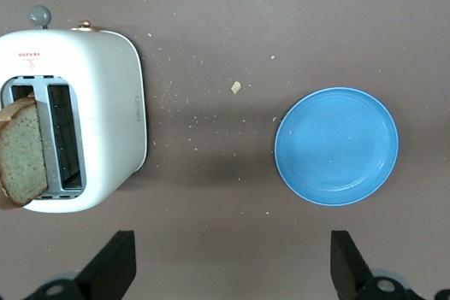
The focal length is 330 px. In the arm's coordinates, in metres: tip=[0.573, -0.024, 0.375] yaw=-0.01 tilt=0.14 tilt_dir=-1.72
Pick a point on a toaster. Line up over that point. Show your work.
Toaster: pixel (82, 72)
Where the gripper would land: (253, 98)
Error right in the picture ≈ -0.189 m
Error up in the picture ≈ 0.062 m
Picture right, in the arm's axes = (cos(yaw), sin(yaw)) = (cos(-0.01), sin(-0.01)) = (1.000, -0.010)
Picture up, in the arm's axes = (-sin(yaw), cos(yaw)) = (0.010, 1.000)
Move = error right × picture right + error up × picture up = -0.189 × (1.000, -0.010) + 0.062 × (0.010, 1.000) = (-0.188, 0.064) m
New position = tip + move = (0.573, -0.024) + (-0.188, 0.064) = (0.385, 0.040) m
Distance to move = √((-0.188)² + 0.064²) = 0.199 m
Lined up before moving (within 0.02 m)? 0.199 ≥ 0.02, so no
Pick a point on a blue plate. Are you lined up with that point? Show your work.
Blue plate: pixel (336, 140)
Where the gripper would land: (253, 98)
Error right in the picture ≈ 0.137 m
Error up in the picture ≈ -0.071 m
Picture right, in the arm's axes = (cos(yaw), sin(yaw)) = (cos(-0.01), sin(-0.01)) = (1.000, -0.010)
Picture up, in the arm's axes = (-sin(yaw), cos(yaw)) = (0.010, 1.000)
Move = error right × picture right + error up × picture up = 0.137 × (1.000, -0.010) + (-0.071) × (0.010, 1.000) = (0.136, -0.072) m
New position = tip + move = (0.573, -0.024) + (0.136, -0.072) = (0.709, -0.096) m
Distance to move = √(0.136² + (-0.072)²) = 0.154 m
Lined up (within 0.02 m)? 0.154 ≥ 0.02, so no
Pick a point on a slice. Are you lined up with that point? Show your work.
Slice: pixel (11, 163)
Where the gripper would land: (253, 98)
Error right in the picture ≈ -0.244 m
Error up in the picture ≈ -0.025 m
Picture right, in the arm's axes = (cos(yaw), sin(yaw)) = (cos(-0.01), sin(-0.01)) = (1.000, -0.010)
Picture up, in the arm's axes = (-sin(yaw), cos(yaw)) = (0.010, 1.000)
Move = error right × picture right + error up × picture up = -0.244 × (1.000, -0.010) + (-0.025) × (0.010, 1.000) = (-0.244, -0.023) m
New position = tip + move = (0.573, -0.024) + (-0.244, -0.023) = (0.329, -0.047) m
Distance to move = √((-0.244)² + (-0.023)²) = 0.245 m
Lined up (within 0.02 m)? 0.245 ≥ 0.02, so no
